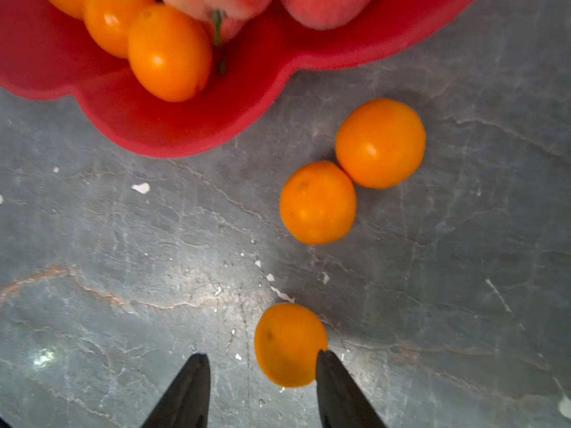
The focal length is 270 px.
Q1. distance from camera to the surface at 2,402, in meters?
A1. I'd estimate 0.175 m.

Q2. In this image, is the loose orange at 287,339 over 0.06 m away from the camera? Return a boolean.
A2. true

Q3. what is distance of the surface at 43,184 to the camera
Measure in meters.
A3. That's 0.161 m.

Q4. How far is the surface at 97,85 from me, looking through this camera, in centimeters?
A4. Looks like 10.3 cm.

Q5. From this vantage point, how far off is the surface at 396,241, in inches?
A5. Somewhere near 5.1 in.

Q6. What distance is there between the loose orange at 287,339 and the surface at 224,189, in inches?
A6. Around 3.0 in.

